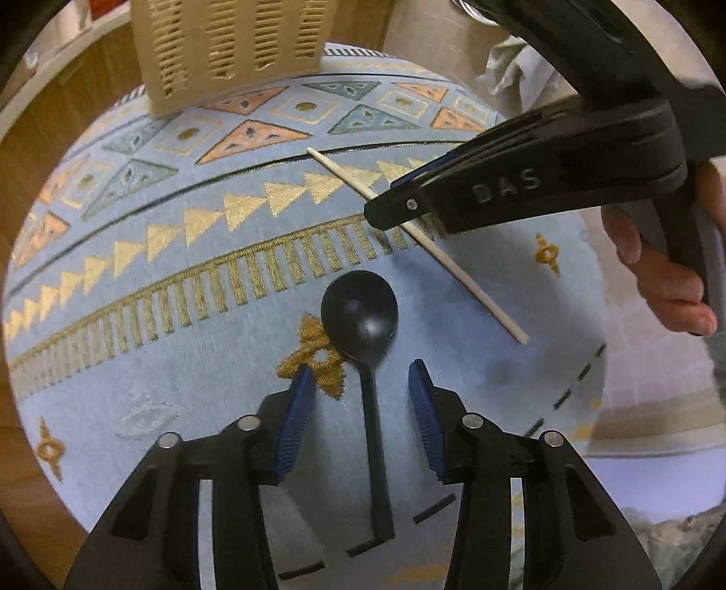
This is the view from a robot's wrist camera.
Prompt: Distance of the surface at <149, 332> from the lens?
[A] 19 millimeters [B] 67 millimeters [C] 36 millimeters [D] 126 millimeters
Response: D

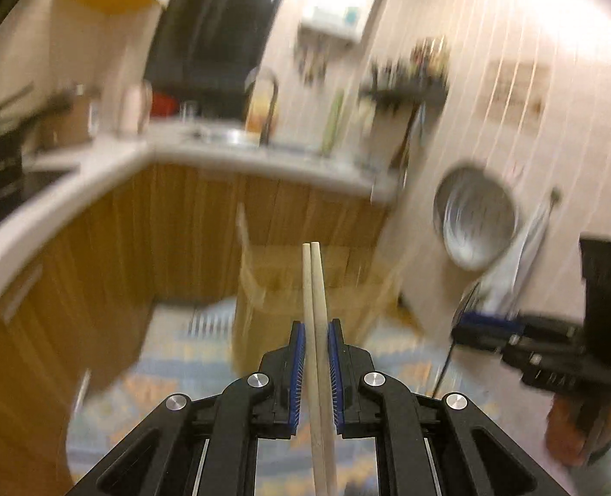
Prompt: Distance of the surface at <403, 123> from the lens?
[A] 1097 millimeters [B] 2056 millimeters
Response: A

